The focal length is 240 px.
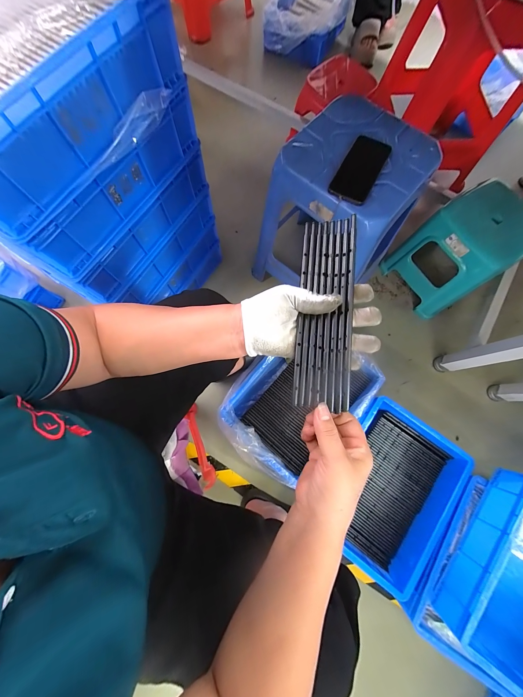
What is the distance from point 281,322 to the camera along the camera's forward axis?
271 millimetres

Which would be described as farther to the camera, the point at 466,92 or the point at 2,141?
the point at 466,92

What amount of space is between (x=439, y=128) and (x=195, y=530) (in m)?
1.648

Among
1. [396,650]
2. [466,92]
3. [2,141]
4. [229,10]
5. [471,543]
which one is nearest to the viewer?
[2,141]

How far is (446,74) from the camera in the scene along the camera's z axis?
0.679 meters

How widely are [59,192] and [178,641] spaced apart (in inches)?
24.04

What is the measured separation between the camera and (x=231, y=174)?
91.3cm

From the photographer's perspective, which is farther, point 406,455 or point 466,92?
point 466,92

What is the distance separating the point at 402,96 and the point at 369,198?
2.731ft

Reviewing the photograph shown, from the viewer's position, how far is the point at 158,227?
0.546 m

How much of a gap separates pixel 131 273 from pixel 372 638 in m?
1.195

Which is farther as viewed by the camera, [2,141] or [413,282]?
[413,282]

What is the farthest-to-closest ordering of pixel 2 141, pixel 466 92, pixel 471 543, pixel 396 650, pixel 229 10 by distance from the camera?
pixel 229 10
pixel 466 92
pixel 396 650
pixel 471 543
pixel 2 141

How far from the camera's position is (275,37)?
40.17 inches

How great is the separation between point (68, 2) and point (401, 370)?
3.428ft

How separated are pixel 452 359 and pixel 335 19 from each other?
4.695 feet

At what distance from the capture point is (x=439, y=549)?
0.628 m

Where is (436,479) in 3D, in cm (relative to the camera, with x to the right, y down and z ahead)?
(52.6, 39.2, 71.3)

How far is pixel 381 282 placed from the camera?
0.893m

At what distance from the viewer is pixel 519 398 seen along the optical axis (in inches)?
28.92

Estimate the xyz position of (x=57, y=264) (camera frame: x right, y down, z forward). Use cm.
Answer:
(-34.8, -14.4, 40.5)

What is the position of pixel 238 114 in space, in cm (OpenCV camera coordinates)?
(-10.0, -101.1, 102.5)

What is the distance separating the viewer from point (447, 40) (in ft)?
2.114
